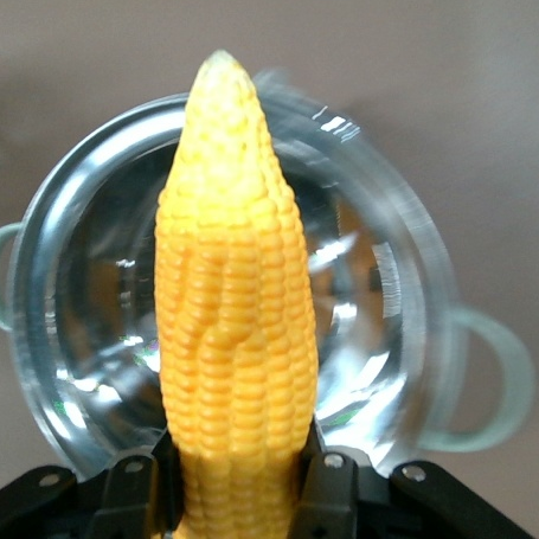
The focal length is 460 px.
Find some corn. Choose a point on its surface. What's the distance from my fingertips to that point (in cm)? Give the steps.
Where the fingertips would meet: at (247, 423), depth ≈ 16.4 cm
Corn: at (233, 295), depth ≈ 10.8 cm
Ahead = object depth - fingertip depth = 10.8 - 16.4 = -5.6 cm
Right of the fingertips ≈ 0.1 cm
Down from the fingertips ≈ -5.1 cm
Straight-line distance = √(ahead² + right² + down²) = √((-5.6)² + 0.1² + (-5.1)²) = 7.6 cm
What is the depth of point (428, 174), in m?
0.32
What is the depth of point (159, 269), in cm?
11.6
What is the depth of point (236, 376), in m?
0.11
